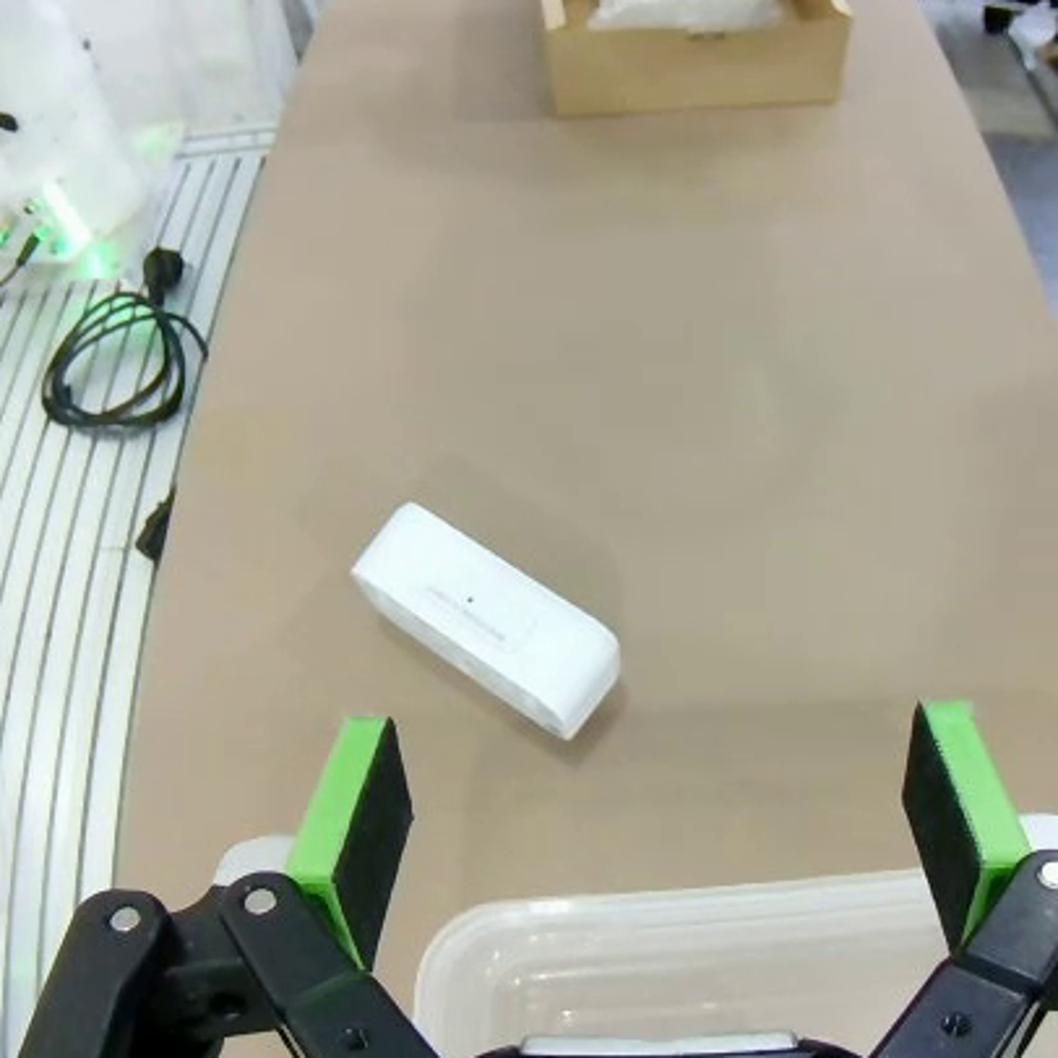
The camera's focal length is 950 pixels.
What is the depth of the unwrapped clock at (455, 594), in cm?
46.7
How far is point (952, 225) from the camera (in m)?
0.688
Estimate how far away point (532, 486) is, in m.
0.561
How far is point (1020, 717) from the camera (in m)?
0.487
